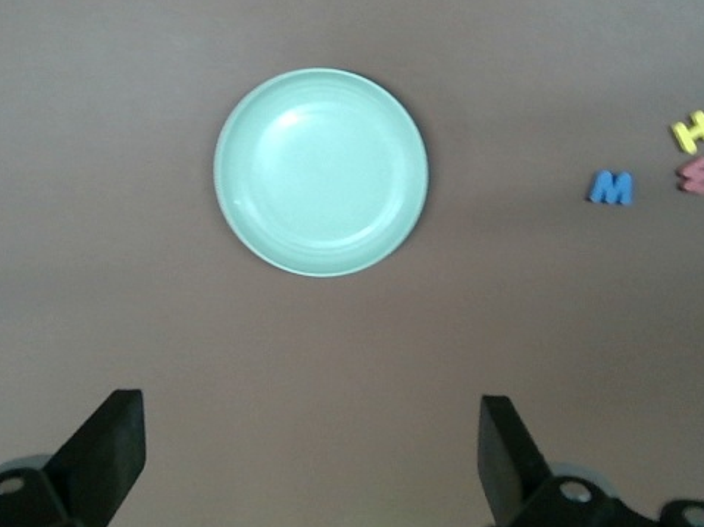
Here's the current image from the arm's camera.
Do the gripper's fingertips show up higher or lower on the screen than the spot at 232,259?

The gripper's fingertips are lower in the image.

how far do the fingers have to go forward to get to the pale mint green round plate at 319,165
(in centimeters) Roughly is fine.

The axial distance from the jaws to the pale mint green round plate at 319,165 is 40 centimeters.

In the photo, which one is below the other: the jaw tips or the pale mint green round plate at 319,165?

In the photo, the jaw tips are below the pale mint green round plate at 319,165.

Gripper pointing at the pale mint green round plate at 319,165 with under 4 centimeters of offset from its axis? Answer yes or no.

no

